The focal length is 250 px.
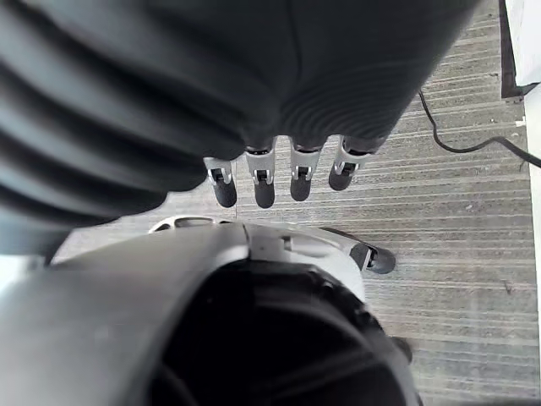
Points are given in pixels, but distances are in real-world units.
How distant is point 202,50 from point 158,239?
0.074 meters

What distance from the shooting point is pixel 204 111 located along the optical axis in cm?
6.5

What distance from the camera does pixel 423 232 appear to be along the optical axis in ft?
1.719

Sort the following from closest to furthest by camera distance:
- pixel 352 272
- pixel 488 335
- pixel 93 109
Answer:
pixel 93 109
pixel 352 272
pixel 488 335

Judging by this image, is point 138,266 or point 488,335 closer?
point 138,266

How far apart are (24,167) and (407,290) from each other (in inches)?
24.08

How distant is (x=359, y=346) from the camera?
9.1 cm

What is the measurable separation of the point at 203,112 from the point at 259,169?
81 mm

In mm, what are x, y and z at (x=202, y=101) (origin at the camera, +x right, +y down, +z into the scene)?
(-15, -27, 62)

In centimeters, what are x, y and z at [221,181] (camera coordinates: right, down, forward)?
(-2.3, -1.8, 14.3)

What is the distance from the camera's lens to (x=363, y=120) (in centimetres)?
8.7

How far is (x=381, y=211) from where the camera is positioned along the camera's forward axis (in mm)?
547

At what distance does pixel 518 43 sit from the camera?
1.524 ft

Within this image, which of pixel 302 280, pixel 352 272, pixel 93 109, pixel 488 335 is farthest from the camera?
pixel 488 335

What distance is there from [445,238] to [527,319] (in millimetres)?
204

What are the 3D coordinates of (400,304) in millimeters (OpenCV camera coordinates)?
(283, 190, 531)

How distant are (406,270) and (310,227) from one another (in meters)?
0.214

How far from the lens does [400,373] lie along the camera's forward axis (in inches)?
3.75

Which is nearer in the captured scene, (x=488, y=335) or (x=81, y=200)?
(x=81, y=200)

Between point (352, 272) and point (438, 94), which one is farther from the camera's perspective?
point (438, 94)

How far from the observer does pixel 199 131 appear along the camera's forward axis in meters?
0.068

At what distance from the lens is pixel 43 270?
8.0 centimetres

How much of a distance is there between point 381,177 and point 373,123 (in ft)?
1.657
